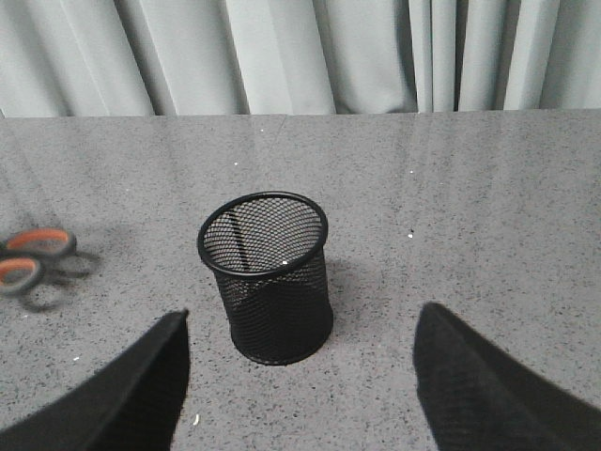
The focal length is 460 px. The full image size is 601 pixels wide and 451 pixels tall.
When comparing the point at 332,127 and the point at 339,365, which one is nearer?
the point at 339,365

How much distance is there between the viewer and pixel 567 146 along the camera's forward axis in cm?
52.5

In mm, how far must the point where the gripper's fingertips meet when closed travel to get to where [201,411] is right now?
233

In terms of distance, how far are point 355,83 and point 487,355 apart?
2.016 feet

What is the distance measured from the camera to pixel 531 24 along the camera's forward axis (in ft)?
1.83

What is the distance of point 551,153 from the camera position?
1.693 feet

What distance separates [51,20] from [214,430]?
0.63 m

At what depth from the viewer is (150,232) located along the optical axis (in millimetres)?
483

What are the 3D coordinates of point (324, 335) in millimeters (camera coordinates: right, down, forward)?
(15, 90, 344)

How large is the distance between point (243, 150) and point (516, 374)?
54.7 centimetres

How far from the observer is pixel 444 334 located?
0.310 feet

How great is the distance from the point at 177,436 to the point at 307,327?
0.758ft

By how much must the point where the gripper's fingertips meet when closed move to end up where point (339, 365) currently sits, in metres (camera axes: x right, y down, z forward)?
(0.025, 0.076, 0.213)

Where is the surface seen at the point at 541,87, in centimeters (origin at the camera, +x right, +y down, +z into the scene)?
(31.4, -16.9, 61.3)

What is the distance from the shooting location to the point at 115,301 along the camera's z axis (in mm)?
408

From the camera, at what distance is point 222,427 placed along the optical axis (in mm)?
304

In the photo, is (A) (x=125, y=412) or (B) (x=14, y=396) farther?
(B) (x=14, y=396)

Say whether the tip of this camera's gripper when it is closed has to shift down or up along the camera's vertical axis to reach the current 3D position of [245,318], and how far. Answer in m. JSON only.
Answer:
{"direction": "down", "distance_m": 0.038}

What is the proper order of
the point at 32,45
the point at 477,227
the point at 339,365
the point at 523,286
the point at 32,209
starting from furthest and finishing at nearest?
the point at 32,45 → the point at 32,209 → the point at 477,227 → the point at 523,286 → the point at 339,365

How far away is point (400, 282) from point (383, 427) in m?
0.13

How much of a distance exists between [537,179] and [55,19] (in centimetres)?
66.2

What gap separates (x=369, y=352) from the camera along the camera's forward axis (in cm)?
33.6

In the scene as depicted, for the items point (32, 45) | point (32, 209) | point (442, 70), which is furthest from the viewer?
point (32, 45)

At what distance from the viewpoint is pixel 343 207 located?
481 millimetres

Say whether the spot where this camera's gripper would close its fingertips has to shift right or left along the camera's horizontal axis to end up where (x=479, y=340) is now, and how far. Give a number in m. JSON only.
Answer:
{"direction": "right", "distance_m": 0.034}

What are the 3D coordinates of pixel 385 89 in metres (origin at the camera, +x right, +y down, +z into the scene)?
(0.116, -0.179, 0.656)

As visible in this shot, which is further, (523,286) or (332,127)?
(332,127)
